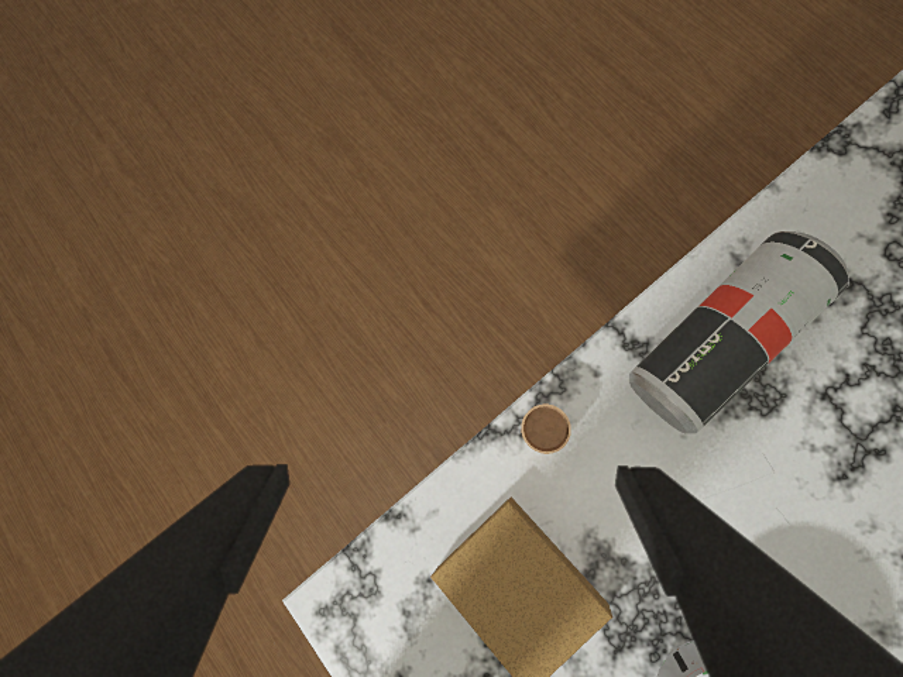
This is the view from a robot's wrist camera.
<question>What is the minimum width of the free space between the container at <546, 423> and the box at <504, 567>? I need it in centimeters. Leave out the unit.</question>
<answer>3.8</answer>
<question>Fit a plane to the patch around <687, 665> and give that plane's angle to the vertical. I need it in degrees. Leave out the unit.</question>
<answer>3</answer>
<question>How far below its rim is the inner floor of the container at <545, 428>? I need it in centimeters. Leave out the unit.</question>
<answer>2.5</answer>
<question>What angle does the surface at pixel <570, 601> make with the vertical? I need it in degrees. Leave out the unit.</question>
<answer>90</answer>
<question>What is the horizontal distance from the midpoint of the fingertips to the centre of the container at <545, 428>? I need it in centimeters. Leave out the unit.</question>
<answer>2.0</answer>
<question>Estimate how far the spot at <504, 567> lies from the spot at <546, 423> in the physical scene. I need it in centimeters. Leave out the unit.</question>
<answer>9.7</answer>
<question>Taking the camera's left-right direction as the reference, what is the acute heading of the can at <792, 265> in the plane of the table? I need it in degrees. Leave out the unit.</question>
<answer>44</answer>
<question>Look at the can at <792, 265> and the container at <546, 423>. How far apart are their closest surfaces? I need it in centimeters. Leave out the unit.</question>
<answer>4.6</answer>
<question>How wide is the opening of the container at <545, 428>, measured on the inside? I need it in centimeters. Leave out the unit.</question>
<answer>2.9</answer>
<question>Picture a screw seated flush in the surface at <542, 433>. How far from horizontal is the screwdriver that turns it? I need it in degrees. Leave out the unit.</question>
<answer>90</answer>
